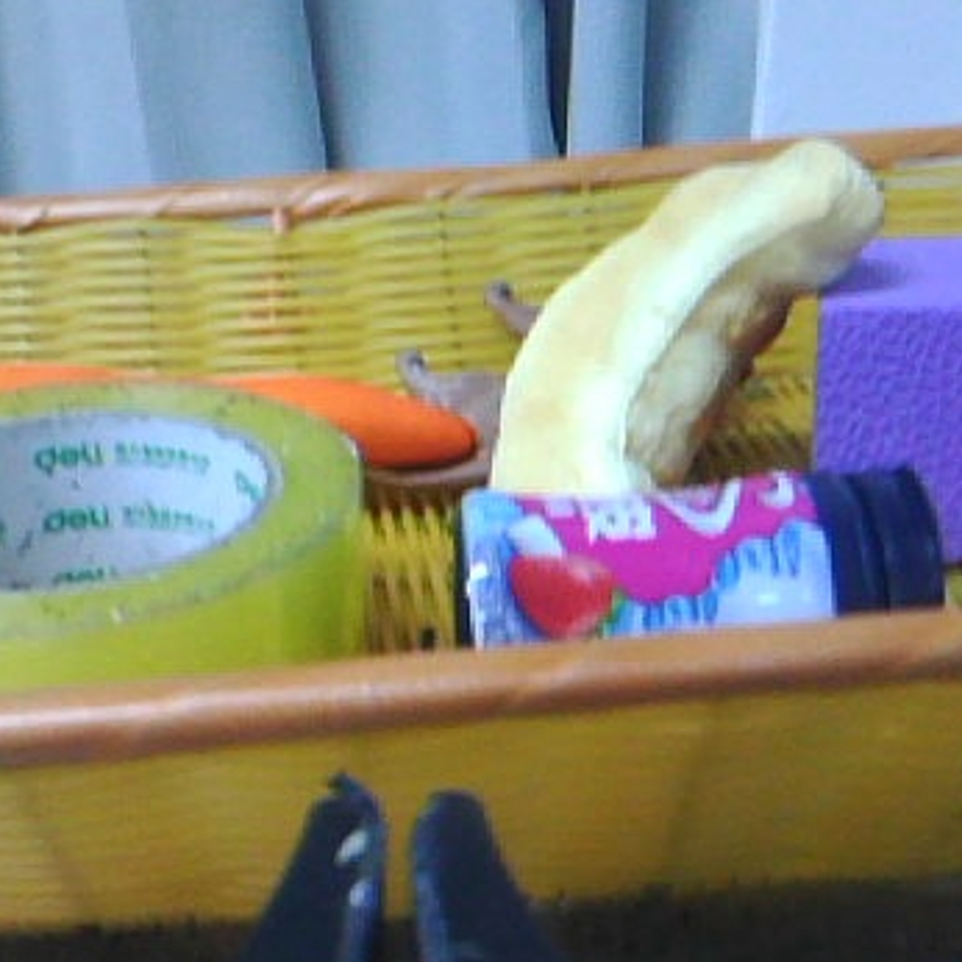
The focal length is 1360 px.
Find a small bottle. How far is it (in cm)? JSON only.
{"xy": [771, 549], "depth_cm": 22.6}
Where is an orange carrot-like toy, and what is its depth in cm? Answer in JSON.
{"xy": [401, 432], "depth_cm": 34.6}
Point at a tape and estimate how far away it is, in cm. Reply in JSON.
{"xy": [79, 535], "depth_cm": 29.9}
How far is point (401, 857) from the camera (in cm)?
17.2
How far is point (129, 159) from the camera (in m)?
0.605
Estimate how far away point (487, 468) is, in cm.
34.8
